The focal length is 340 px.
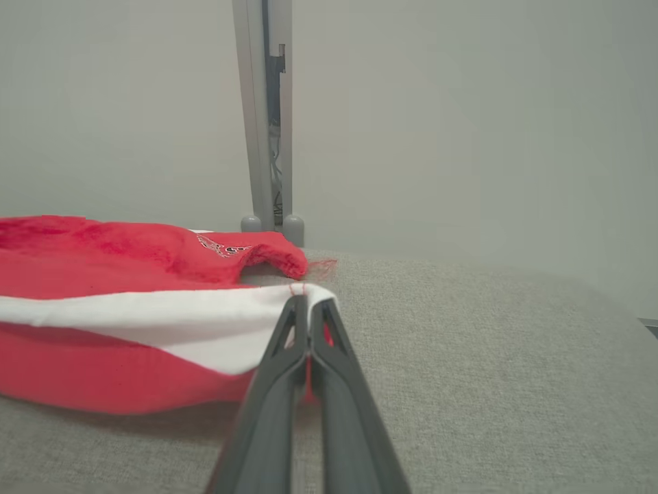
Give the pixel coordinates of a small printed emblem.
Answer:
(219, 248)

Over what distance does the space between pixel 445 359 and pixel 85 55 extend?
22.76 inches

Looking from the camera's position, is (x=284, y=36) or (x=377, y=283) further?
(x=284, y=36)

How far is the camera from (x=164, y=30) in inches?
17.20

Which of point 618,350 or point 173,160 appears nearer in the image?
point 618,350

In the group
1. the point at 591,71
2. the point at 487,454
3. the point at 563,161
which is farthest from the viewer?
the point at 563,161

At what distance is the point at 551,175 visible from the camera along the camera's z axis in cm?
52.3

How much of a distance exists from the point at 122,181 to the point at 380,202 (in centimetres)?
43.1

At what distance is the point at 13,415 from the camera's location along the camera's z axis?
0.525 feet

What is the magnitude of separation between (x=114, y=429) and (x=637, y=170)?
2.252ft

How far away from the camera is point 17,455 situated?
143 mm

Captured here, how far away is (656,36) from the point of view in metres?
0.42

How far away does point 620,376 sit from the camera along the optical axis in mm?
228

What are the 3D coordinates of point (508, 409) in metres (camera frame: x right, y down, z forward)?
(0.105, 0.095, 0.196)

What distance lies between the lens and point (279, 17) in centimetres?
43.9

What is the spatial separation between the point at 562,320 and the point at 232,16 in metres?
0.49

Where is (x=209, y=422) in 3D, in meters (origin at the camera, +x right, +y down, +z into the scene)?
(-0.063, 0.093, 0.167)

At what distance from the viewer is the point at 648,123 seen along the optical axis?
474 millimetres
